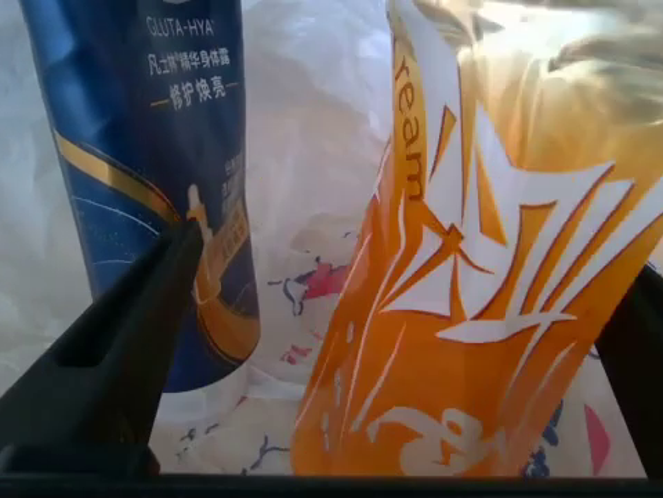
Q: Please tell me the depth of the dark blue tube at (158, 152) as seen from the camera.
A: 12.6 cm
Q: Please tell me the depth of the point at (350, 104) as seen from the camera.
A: 24.2 cm
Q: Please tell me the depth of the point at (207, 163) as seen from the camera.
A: 14.3 cm
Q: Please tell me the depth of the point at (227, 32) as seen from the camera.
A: 14.6 cm
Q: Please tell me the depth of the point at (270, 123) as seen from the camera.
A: 24.3 cm
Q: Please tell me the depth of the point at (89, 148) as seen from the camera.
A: 11.3 cm
